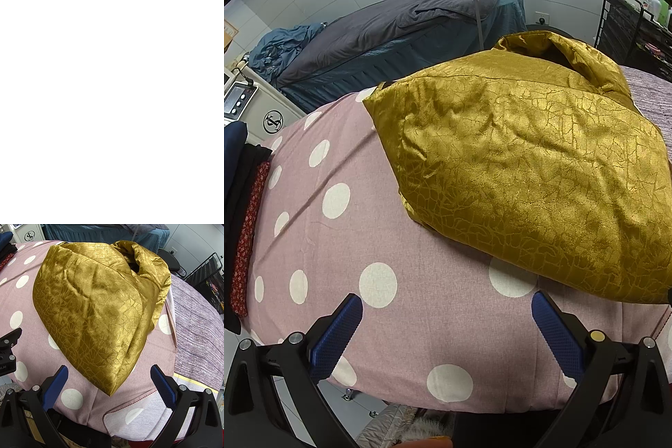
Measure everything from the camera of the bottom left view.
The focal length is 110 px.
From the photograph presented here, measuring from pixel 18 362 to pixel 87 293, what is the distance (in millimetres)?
258

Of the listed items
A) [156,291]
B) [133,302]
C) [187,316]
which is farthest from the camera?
[187,316]

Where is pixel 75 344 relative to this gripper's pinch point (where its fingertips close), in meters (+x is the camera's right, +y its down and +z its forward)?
(-0.053, -0.027, 0.035)

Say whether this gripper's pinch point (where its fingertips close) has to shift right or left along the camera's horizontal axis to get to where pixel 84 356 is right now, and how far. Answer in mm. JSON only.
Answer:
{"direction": "left", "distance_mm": 39}

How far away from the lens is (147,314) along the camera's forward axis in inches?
7.04

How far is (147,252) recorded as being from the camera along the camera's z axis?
218 mm

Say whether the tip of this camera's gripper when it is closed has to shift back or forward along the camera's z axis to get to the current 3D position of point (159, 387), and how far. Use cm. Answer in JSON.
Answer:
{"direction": "back", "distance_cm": 4.2}

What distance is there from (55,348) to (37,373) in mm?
83

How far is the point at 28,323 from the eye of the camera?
0.23m

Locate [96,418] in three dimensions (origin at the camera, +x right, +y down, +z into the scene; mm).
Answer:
(-37, 210, 206)

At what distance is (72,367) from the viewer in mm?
226

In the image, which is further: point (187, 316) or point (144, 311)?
point (187, 316)

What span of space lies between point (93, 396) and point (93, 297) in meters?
0.21

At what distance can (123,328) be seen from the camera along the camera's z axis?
0.15 metres

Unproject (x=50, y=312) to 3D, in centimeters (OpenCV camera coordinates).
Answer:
(-11.8, -4.6, 17.7)

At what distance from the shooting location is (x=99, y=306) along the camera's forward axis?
15.2 cm

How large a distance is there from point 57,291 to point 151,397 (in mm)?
327

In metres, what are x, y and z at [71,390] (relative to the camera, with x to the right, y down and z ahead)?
(-0.095, 0.129, 0.213)

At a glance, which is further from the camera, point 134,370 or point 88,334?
point 134,370

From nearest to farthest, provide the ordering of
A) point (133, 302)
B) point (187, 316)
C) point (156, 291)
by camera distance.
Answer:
point (133, 302), point (156, 291), point (187, 316)

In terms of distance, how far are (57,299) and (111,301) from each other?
0.338 ft

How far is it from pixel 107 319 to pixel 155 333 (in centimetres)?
17.7

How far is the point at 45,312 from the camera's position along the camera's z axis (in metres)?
0.18

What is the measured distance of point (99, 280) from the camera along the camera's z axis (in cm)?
15.2

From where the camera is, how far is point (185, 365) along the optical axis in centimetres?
27.4

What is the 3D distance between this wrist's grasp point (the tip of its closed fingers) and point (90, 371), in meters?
0.04

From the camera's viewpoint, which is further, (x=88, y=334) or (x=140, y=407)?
(x=140, y=407)
